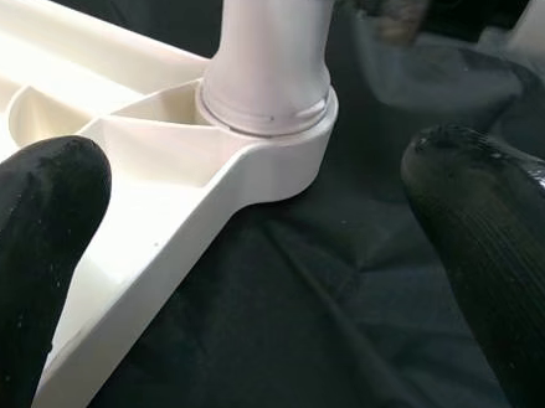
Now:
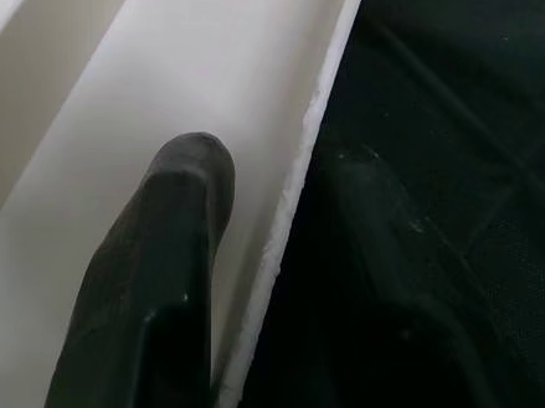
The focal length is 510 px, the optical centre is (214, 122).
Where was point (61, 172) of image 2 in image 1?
hidden
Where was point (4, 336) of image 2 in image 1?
out of view
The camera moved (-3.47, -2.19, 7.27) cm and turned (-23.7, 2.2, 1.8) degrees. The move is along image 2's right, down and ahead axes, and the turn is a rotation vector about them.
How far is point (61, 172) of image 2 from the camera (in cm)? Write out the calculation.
Same point in image 1: hidden, so can't triangulate
Depth ~ 13.3 cm
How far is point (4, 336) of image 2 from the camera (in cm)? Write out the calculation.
Same point in image 1: out of view, so can't triangulate
Depth ~ 11.4 cm
